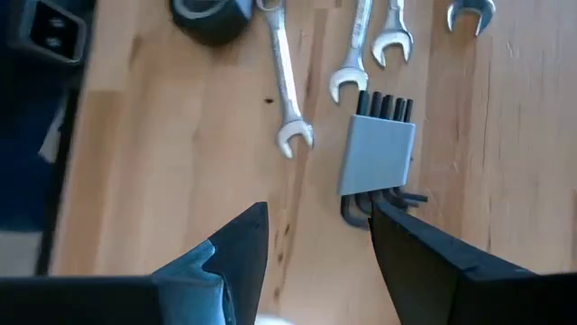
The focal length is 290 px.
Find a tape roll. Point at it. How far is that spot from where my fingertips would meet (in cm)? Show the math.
Where the fingertips would meet: at (323, 214), depth ≈ 10.9 cm
Tape roll: at (213, 21), depth ≈ 22.0 cm
Ahead = object depth − fingertip depth = 22.0 − 10.9 = 11.1 cm
Right of the fingertips ≈ -7.2 cm
Down from the fingertips ≈ -12.6 cm
Straight-line distance = √(ahead² + right² + down²) = √(11.1² + (-7.2)² + (-12.6)²) = 18.3 cm
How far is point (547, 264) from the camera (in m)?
0.18
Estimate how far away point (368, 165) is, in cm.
19.5
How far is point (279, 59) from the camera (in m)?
0.23
